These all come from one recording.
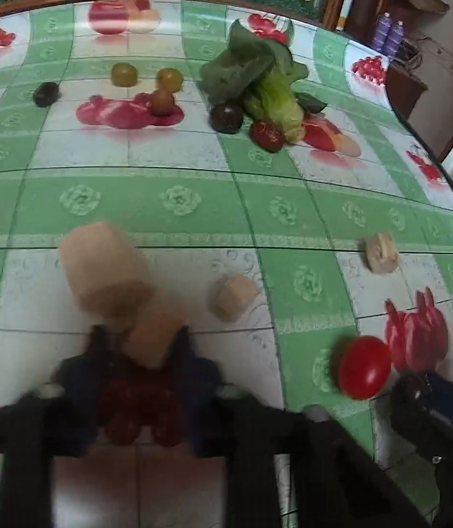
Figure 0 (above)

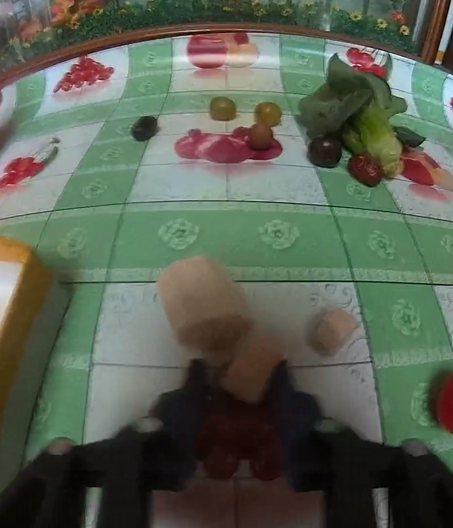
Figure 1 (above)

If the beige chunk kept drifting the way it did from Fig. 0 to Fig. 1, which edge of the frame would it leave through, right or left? right
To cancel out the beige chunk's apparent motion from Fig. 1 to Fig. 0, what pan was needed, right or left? left
